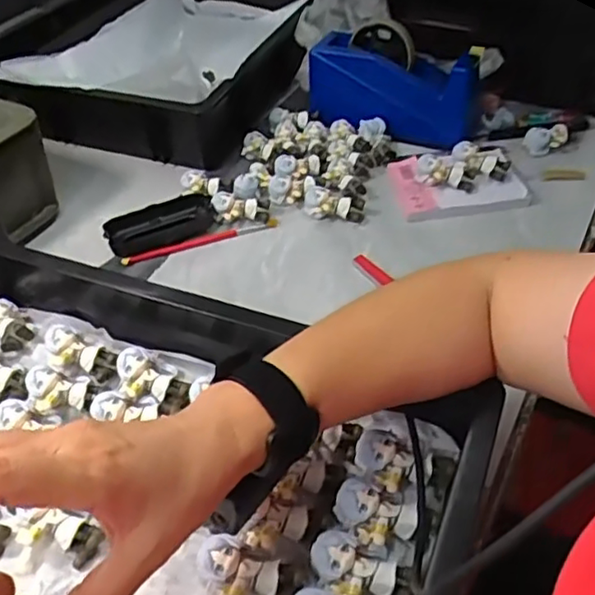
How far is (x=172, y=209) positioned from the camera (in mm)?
651

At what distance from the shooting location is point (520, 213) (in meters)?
0.603

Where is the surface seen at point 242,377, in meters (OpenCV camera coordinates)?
(-0.030, 0.043, 0.339)

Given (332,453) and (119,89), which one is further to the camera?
(119,89)

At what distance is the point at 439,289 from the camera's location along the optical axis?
1.191ft

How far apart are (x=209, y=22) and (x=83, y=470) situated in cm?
74.8

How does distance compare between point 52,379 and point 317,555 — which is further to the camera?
point 52,379

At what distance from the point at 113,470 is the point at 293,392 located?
0.107 metres

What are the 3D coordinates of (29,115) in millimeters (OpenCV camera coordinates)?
(-257, -174, 599)

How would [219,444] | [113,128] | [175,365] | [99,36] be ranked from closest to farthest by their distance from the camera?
[219,444], [175,365], [113,128], [99,36]

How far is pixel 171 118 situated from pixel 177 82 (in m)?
0.042

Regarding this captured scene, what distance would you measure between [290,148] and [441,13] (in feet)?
0.659

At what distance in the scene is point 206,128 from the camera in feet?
2.206

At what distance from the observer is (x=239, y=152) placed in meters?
0.710

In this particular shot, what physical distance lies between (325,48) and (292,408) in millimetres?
443

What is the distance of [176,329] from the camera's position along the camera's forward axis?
50.9cm

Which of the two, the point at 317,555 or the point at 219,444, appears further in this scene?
the point at 317,555

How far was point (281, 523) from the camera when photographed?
0.386m

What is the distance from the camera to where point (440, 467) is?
408 millimetres

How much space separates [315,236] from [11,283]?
28.3cm

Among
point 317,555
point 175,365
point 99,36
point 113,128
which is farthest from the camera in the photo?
point 99,36

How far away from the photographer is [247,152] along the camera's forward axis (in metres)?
0.701

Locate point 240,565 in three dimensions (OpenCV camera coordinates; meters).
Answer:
(-0.033, 0.157, 0.367)
